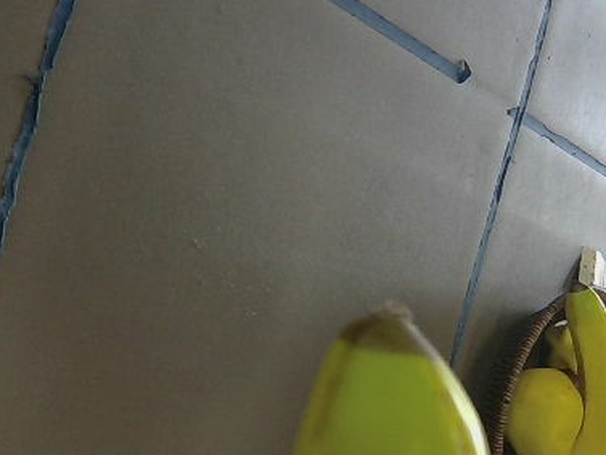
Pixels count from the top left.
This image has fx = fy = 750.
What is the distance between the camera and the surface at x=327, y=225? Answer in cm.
About 47.6 centimetres.
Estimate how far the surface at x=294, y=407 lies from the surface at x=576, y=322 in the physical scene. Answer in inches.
It comes to 10.5 inches.
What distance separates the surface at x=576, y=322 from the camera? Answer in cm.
About 61.3 centimetres.
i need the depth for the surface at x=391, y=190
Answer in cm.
That's 51.4 centimetres.
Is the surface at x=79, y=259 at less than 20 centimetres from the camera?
No
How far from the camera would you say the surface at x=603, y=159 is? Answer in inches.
The depth is 29.1 inches.
